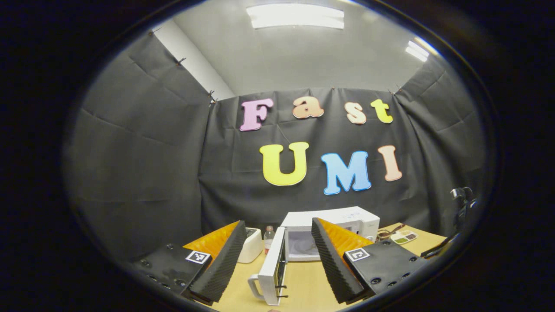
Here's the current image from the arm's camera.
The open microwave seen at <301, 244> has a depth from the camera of 49 cm.
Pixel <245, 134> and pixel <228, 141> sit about 16 cm from each other.
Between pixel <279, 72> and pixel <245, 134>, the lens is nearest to pixel <245, 134>.
